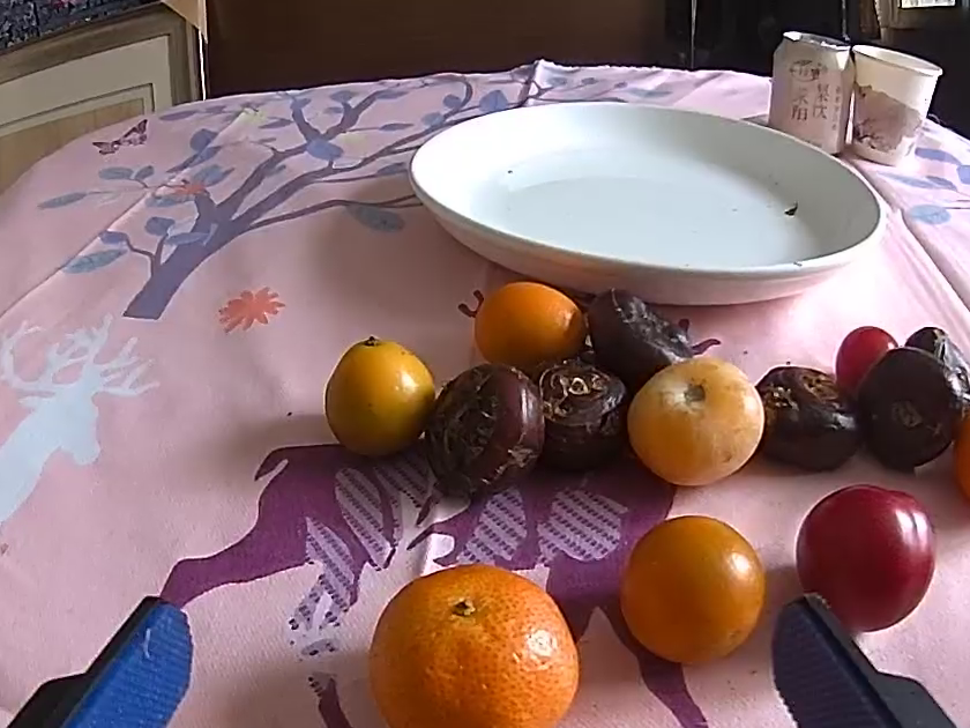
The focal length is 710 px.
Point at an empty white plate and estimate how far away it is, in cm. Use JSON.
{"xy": [646, 202], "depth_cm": 38.8}
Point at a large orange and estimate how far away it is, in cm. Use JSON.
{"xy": [472, 665], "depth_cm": 13.9}
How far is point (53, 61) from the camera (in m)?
1.030
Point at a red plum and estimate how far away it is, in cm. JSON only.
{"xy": [865, 561], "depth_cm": 15.8}
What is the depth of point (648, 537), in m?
0.170
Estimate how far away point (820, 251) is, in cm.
33.6
